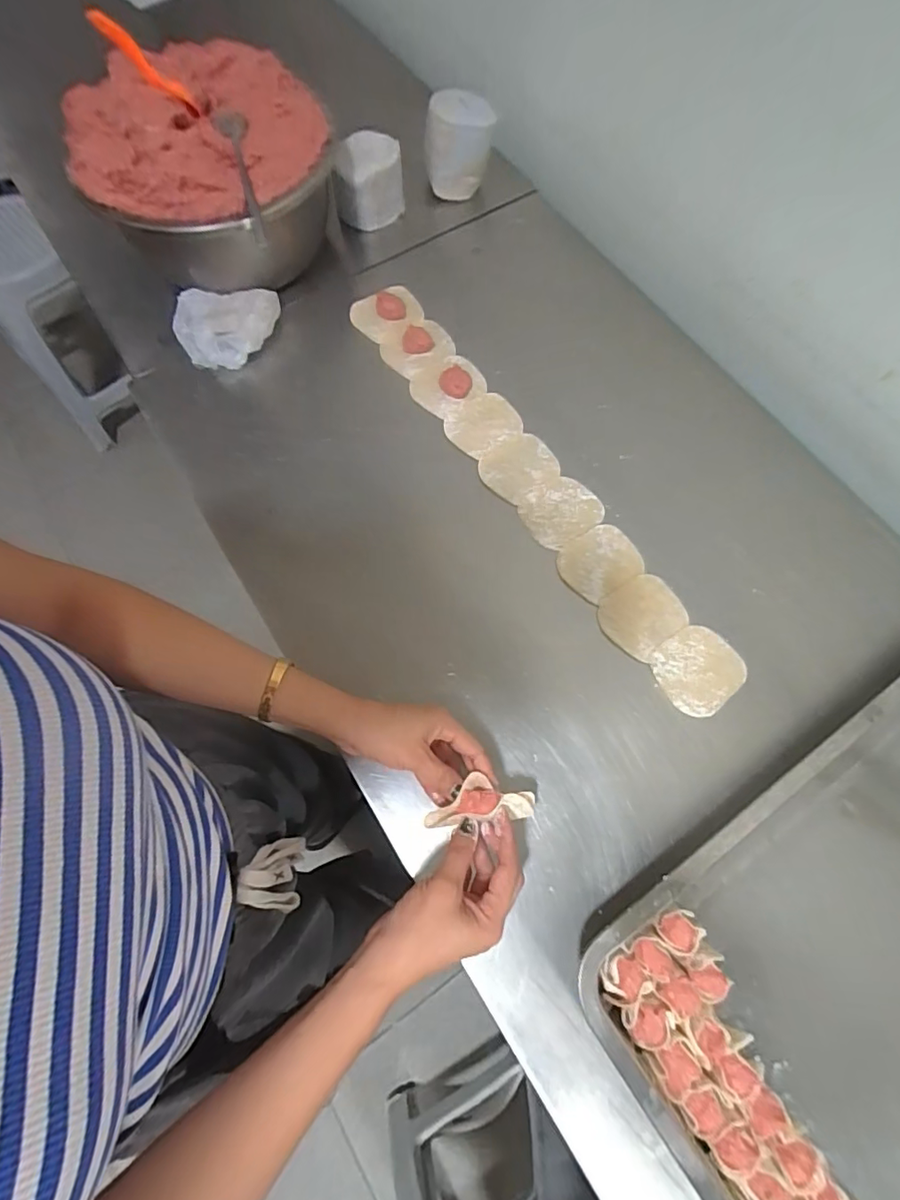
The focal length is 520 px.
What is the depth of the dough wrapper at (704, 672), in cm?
50.6
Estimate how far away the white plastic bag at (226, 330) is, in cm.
62.2
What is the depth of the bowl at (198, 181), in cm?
60.1
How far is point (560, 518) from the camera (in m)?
0.560
